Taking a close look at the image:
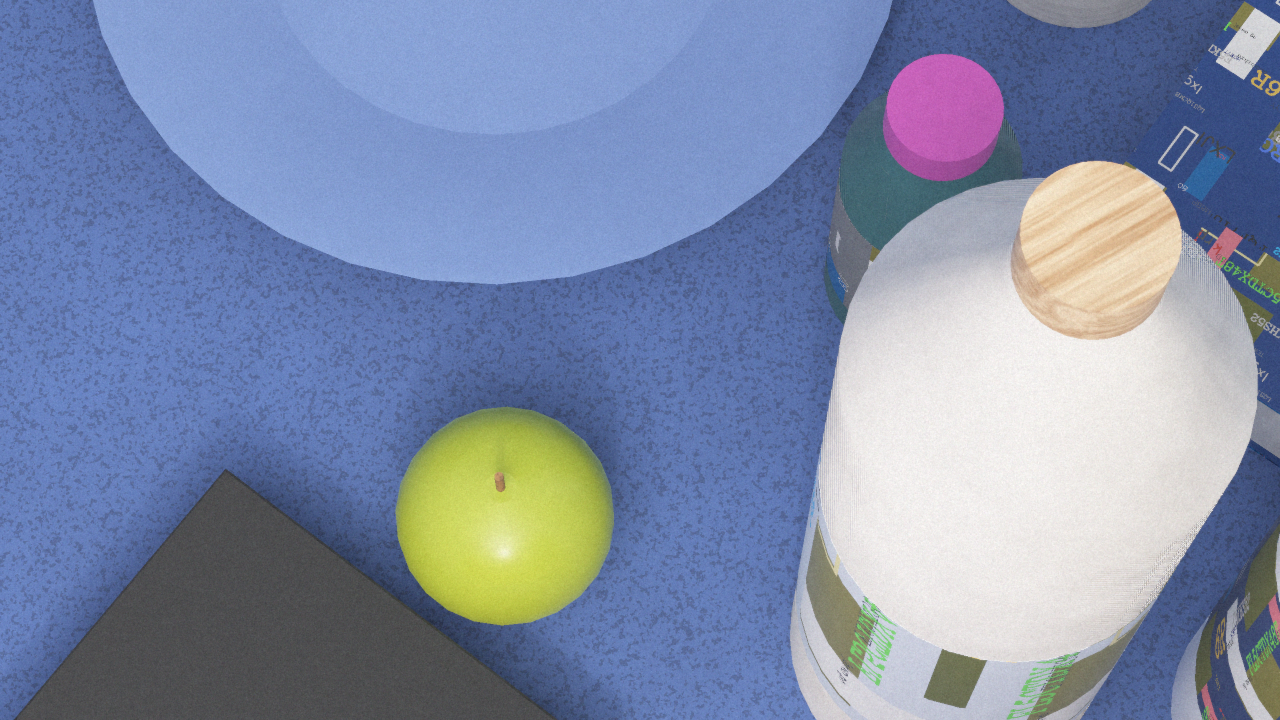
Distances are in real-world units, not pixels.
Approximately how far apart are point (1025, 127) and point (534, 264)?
0.155 metres

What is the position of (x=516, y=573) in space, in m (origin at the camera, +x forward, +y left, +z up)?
(0.816, 0.033, -0.057)

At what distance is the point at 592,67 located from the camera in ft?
2.991

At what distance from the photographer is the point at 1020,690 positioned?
0.727 metres

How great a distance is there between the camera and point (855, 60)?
89.8cm

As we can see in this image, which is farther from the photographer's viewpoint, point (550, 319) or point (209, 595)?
point (550, 319)

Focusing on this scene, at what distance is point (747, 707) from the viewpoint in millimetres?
852

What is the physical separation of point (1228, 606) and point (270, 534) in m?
0.261

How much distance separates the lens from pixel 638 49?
91.4 centimetres

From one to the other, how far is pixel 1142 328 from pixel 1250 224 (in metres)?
0.294

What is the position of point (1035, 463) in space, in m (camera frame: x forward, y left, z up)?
(0.604, -0.079, -0.021)

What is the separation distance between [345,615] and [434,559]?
0.033 meters

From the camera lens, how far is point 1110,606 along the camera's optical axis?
26.11 inches

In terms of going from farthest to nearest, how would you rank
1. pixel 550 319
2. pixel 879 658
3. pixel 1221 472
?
pixel 550 319 → pixel 879 658 → pixel 1221 472

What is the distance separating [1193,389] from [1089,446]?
25mm

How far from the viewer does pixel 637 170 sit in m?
0.893

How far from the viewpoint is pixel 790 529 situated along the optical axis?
34.21 inches

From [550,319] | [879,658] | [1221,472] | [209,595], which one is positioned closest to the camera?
[1221,472]

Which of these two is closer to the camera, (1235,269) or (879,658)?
(879,658)

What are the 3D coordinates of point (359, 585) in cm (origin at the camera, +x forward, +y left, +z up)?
(83.5, 7.7, -6.2)

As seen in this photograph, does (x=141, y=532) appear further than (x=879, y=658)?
Yes

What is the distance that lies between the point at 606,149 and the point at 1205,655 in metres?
0.233

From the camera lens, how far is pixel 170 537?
84.0 cm
